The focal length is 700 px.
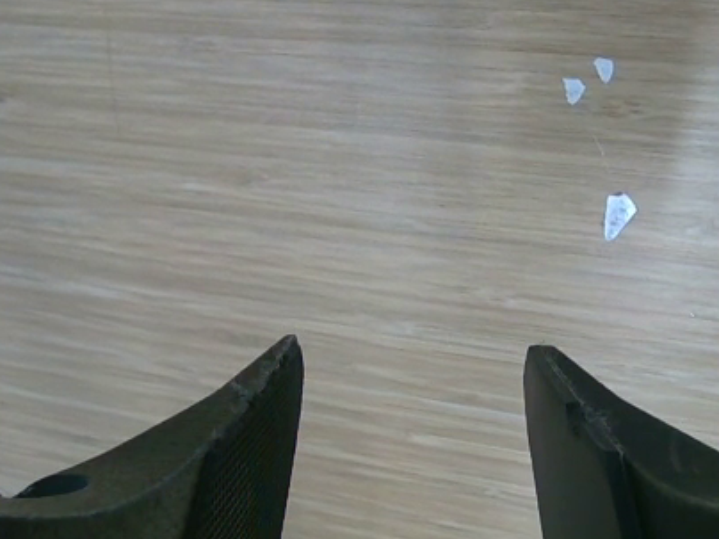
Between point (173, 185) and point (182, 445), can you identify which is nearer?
point (182, 445)

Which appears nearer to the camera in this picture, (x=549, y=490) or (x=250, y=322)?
(x=549, y=490)

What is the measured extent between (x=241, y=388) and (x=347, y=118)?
13.0cm

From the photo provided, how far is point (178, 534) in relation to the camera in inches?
2.93

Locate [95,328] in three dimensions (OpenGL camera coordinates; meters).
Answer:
(-0.112, -0.025, -0.312)

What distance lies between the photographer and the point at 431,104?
21.6 cm

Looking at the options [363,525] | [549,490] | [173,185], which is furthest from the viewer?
[363,525]

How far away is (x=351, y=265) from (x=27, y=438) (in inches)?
8.39

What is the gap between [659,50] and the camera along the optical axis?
0.611ft

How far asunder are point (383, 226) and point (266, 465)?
0.445 ft

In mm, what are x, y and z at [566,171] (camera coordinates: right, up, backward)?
(64, 30, -210)

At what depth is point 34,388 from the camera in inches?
13.51

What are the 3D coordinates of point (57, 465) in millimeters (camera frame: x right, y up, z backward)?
(-150, -98, -365)

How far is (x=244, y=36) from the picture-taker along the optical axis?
0.228 meters

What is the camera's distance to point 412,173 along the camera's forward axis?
229 millimetres

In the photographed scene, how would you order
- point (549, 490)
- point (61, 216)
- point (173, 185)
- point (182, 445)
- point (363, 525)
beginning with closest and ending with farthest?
point (182, 445) → point (549, 490) → point (173, 185) → point (61, 216) → point (363, 525)

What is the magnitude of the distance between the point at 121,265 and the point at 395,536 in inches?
6.43

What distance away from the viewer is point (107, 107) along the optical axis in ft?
0.848

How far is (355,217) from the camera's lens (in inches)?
9.58

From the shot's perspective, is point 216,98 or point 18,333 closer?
point 216,98

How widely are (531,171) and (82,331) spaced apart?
20.7 cm

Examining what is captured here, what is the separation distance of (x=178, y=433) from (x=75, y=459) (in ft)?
0.958

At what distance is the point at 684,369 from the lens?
225mm
